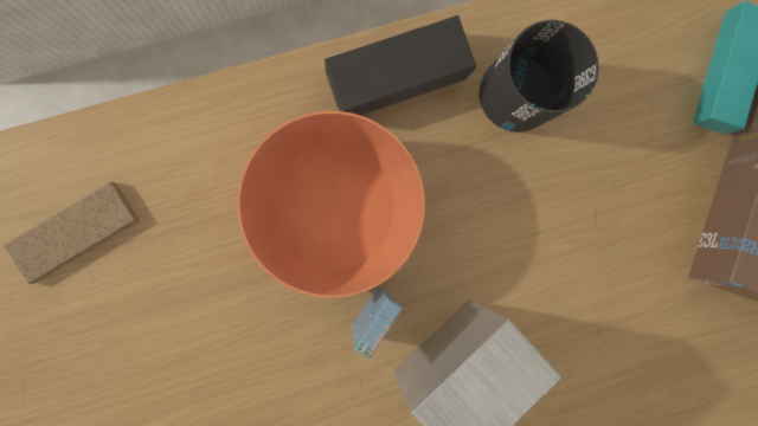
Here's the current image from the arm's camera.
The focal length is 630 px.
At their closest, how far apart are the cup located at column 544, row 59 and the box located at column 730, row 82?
Roughly 9.6 cm
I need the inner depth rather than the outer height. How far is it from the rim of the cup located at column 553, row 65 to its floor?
Roughly 6.7 cm
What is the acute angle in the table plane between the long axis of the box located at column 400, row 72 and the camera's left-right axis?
Roughly 19 deg
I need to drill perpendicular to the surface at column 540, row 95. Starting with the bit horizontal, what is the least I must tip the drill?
Roughly 90 deg
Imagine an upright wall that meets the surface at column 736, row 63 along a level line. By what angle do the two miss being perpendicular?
Roughly 0 deg
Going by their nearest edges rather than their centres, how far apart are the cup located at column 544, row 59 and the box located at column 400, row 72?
Roughly 1.0 cm
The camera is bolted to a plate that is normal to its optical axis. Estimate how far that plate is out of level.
Roughly 4 deg
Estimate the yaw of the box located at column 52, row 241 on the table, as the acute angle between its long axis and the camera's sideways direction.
Roughly 32 deg
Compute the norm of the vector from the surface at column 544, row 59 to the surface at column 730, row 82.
Roughly 12.0 cm
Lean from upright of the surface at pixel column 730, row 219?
Roughly 0 deg
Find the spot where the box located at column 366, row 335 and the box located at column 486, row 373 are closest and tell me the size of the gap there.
Roughly 3.0 cm
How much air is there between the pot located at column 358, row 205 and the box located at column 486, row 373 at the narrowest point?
Roughly 5.2 cm
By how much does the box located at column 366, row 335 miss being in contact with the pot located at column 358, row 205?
Roughly 0.6 cm
